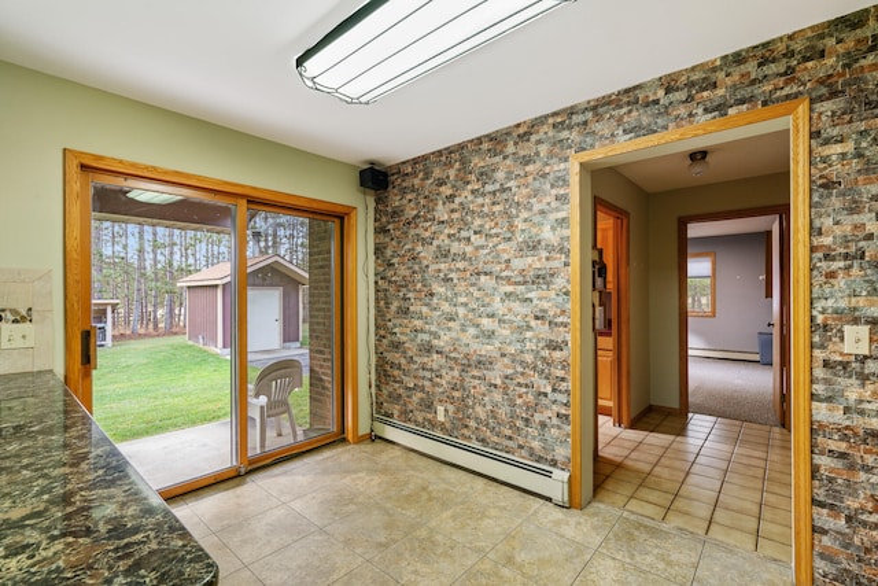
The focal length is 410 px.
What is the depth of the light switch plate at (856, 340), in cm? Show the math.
Edges: (856, 325), (856, 355)
True size ≈ 12.6 cm
Size in the image = 355 - 325 = 30 px
Distance from the camera = focal length · true size / size in the image = 410 · 12.6 / 30 = 172.2 cm
